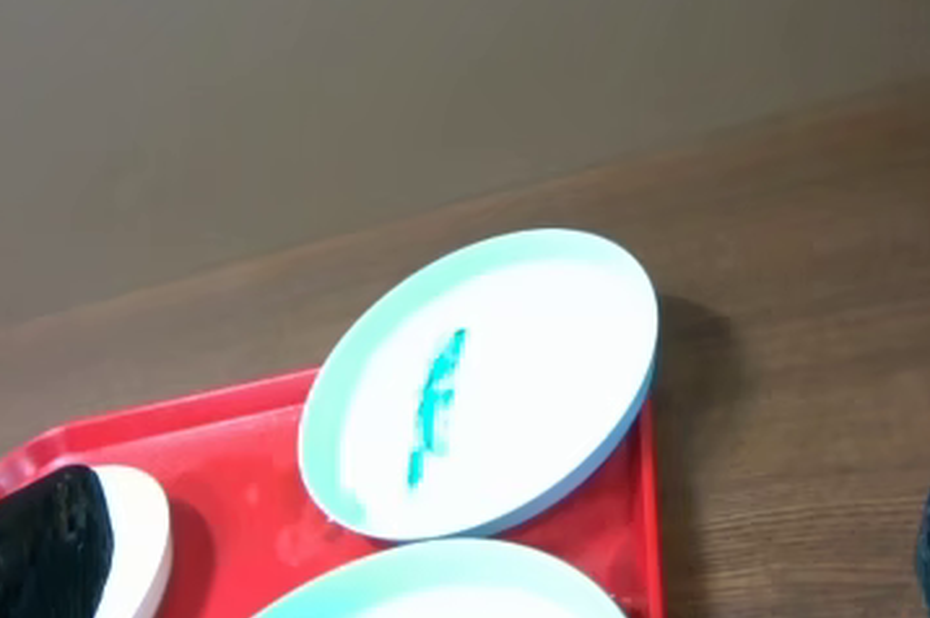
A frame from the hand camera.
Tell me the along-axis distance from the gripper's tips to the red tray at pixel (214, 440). approx. 28.7 centimeters
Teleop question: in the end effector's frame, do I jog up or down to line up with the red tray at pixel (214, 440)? down
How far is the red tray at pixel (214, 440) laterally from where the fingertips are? left: 16.5 centimeters
